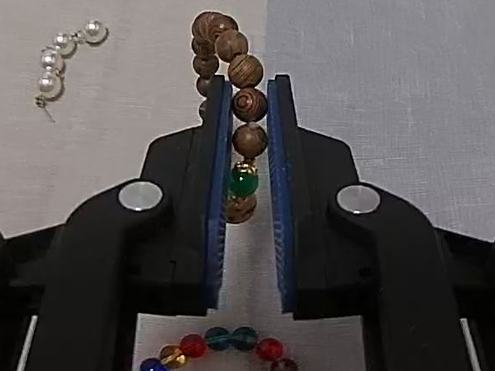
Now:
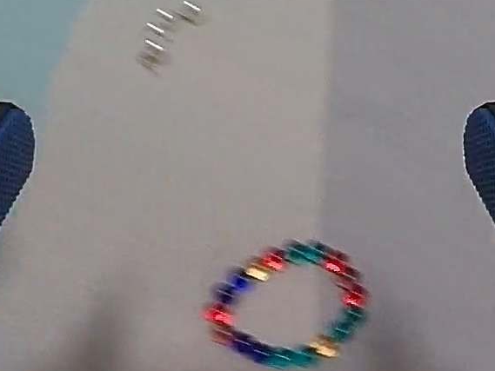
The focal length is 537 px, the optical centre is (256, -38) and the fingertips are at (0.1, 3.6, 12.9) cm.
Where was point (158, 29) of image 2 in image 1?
[56, 60]
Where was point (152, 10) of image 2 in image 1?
[51, 37]
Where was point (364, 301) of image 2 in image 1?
out of view
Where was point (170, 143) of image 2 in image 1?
[64, 203]
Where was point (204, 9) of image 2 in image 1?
[110, 28]
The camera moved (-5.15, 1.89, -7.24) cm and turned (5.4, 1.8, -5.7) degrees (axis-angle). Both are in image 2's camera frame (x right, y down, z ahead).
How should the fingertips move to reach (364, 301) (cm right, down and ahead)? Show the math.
Same point in image 1: out of view, so can't triangulate
Depth by eye ~ 20.2 cm
Right of the camera ~ 4.8 cm
Down from the camera ~ 15.3 cm
From the fingertips = (right, down, depth) - fingertips = (4.8, 15.3, 20.2) - (0.1, 3.6, 12.9) = (4.7, 11.7, 7.3) cm
Between the fingers? no
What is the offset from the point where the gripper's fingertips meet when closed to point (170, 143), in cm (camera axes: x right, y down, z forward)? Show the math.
Same point in image 1: (64, 203)
Lens distortion: too large to triangulate
Depth by eye ~ 25.5 cm
Right of the camera ~ -4.3 cm
Down from the camera ~ 9.1 cm
From the fingertips = (right, down, depth) - fingertips = (-4.3, 9.1, 25.5) - (0.1, 3.6, 12.9) = (-4.4, 5.5, 12.6) cm
Between the fingers? no
